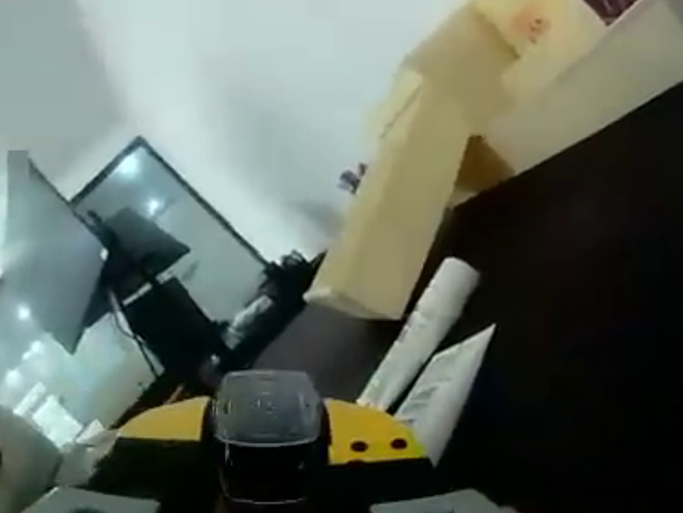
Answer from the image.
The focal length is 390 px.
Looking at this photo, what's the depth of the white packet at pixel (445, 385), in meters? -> 0.16
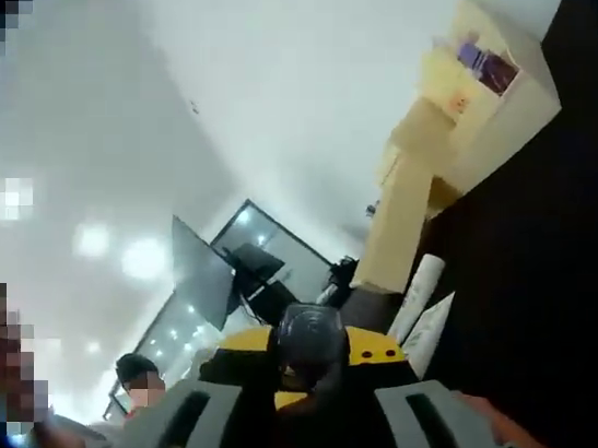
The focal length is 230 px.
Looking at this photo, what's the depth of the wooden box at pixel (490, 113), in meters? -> 0.15
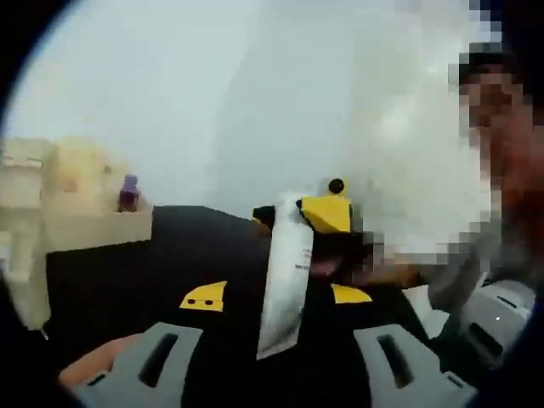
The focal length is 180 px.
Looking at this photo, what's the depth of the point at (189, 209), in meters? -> 0.59
